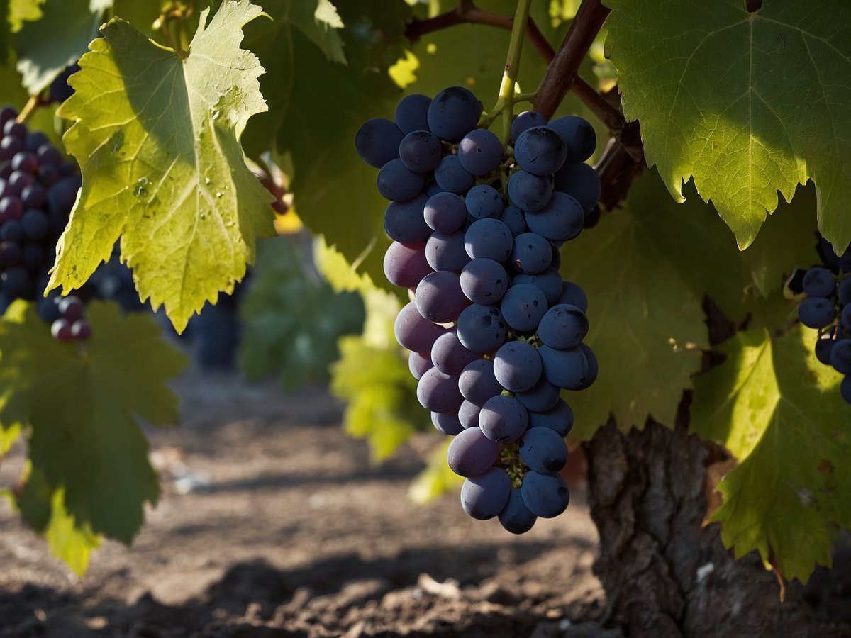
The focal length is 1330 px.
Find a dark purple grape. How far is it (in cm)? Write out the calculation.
Location: (557, 218)
Edges: (528, 227), (583, 211)
Size in the image = √((583 - 528)² + (227 - 211)²) = 57 px
Physical size ≈ 2.0 cm
Depth = focal length · physical size / size in the image = 1330 · 2.0 / 57 = 46.7 cm
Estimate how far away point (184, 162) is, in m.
0.501
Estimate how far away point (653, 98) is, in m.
0.483
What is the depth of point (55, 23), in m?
0.646
